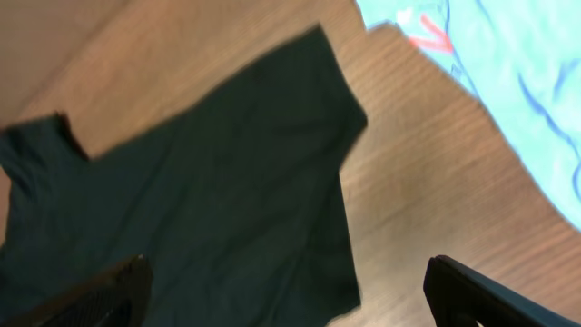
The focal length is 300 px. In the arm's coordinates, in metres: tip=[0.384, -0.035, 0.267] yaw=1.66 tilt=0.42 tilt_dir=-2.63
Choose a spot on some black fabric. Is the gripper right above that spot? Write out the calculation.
Black fabric: at (211, 196)
Spot straight below the gripper: (328, 179)
Gap right in the picture ≈ -0.158 m
Gap up in the picture ≈ -0.027 m
Picture right, in the arm's axes = (cos(yaw), sin(yaw)) = (cos(1.66), sin(1.66)) = (-0.089, 0.996)
Picture up, in the arm's axes = (-sin(yaw), cos(yaw)) = (-0.996, -0.089)
Move = gap right × picture right + gap up × picture up = -0.158 × (-0.089, 0.996) + (-0.027) × (-0.996, -0.089) = (0.041, -0.155) m
Goal = tip + move = (0.384, -0.035) + (0.041, -0.155) = (0.425, -0.190) m
Distance to move = √(0.041² + (-0.155)²) = 0.160 m
Lined up (within 0.02 m)? 0.160 ≥ 0.02, so no
